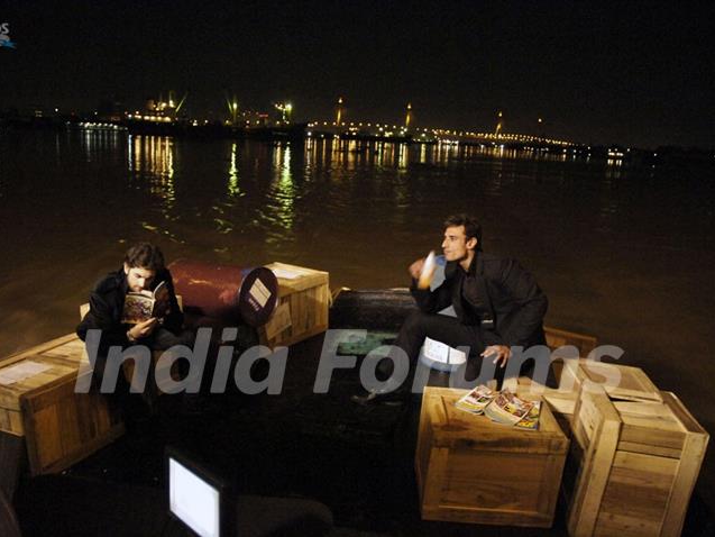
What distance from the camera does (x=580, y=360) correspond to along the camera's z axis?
4.17 meters

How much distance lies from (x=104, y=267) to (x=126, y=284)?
615 cm

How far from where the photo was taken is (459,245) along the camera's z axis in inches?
186

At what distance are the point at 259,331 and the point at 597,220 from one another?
1675 cm

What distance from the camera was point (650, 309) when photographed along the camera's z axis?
8.95 m

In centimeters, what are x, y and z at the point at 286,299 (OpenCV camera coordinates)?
(-76, 33, 581)

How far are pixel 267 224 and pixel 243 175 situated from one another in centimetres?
1547

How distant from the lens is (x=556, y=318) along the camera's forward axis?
8196mm

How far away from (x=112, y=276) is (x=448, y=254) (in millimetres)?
2768

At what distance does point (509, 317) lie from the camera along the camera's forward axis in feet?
15.4

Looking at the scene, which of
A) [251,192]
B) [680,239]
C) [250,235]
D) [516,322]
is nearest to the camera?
[516,322]

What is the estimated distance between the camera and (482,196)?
2580 centimetres

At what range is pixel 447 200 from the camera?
23.1m

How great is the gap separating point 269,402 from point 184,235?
9.12 m

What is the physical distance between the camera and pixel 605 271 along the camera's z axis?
1149 cm

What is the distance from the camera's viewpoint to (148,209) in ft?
54.3

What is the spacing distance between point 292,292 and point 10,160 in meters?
32.7

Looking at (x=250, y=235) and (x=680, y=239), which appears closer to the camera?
(x=250, y=235)

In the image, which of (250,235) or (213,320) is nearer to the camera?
(213,320)

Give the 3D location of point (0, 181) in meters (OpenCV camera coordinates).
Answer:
(-13.92, -3.39, 20.99)

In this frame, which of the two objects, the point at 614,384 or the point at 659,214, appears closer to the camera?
the point at 614,384

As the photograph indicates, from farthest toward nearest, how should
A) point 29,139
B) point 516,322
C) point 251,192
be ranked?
1. point 29,139
2. point 251,192
3. point 516,322

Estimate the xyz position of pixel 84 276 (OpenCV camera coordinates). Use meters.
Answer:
(-4.58, 0.14, 9.06)
